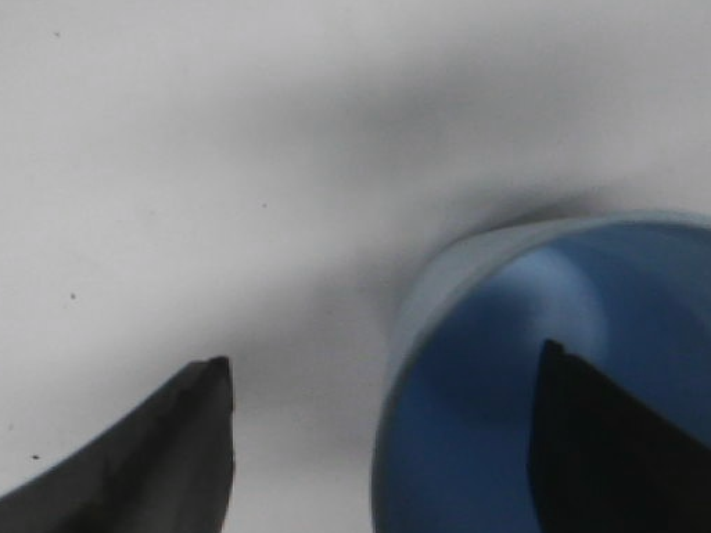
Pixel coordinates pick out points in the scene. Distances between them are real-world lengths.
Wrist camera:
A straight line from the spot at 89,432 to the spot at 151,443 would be 100mm long.
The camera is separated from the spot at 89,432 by 176mm.
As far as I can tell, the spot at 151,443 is 87mm from the camera.
